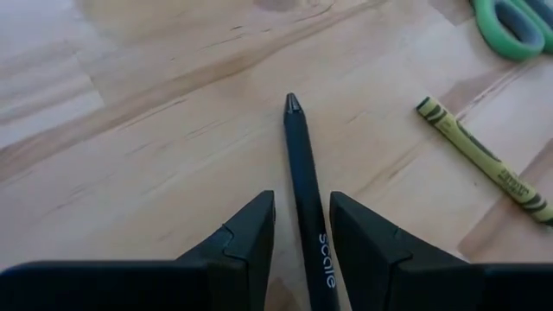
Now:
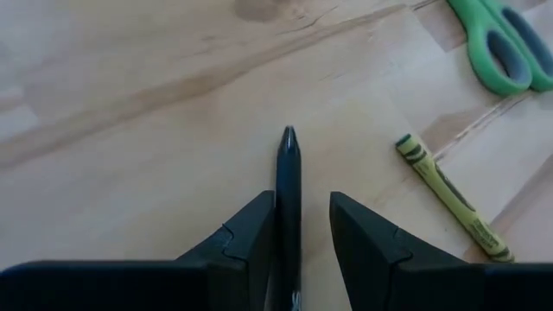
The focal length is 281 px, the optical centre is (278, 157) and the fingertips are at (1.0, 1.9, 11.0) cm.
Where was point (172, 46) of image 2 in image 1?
[206, 35]
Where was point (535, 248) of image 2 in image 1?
out of view
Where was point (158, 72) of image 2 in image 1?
[198, 56]
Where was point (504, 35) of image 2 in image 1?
[511, 5]
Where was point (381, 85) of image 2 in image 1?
[396, 57]
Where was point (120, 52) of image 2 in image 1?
[164, 43]
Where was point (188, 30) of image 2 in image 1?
[219, 22]
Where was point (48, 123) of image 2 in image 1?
[112, 103]
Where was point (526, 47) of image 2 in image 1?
[535, 13]
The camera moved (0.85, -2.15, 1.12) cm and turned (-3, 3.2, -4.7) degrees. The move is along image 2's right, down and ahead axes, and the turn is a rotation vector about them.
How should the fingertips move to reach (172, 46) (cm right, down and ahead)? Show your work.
Match in image 1: (206, 35)
Lens distortion: small
With the camera's turn undone = (206, 35) rotated by (3, -3.2, 4.7) degrees = (198, 9)
Parallax in y = 9 - 46 = -37 px
Pixels from centre = 9 - 157 = -148 px
Depth = (focal length * move down - pixels from centre * move ahead) / parallax = (281 * (-2.15) - (-148) * 1.12) / (-37) = (-604.15 - (-165.76)) / (-37) = -438.39 / (-37) = 11.8 cm
Right of the camera = (x - centre x) * depth / focal length = (172 - 278) * 11.8 / 281 = -4.5 cm
Down from the camera = (y - centre y) * depth / focal length = (46 - 157) * 11.8 / 281 = -4.7 cm
Offset = (right, down, depth) - fingertips = (-4.5, -4.7, 11.8) - (1.0, 1.9, 11.0) = (-5.5, -6.6, 0.8) cm
Between the fingers? no
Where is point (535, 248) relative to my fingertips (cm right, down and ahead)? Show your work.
Match in image 1: out of view, so can't triangulate
Depth ~ 14.2 cm
Right of the camera ~ 13.2 cm
Down from the camera ~ 4.6 cm
Offset = (right, down, depth) - fingertips = (13.2, 4.6, 14.2) - (1.0, 1.9, 11.0) = (12.2, 2.7, 3.2) cm
Between the fingers? no
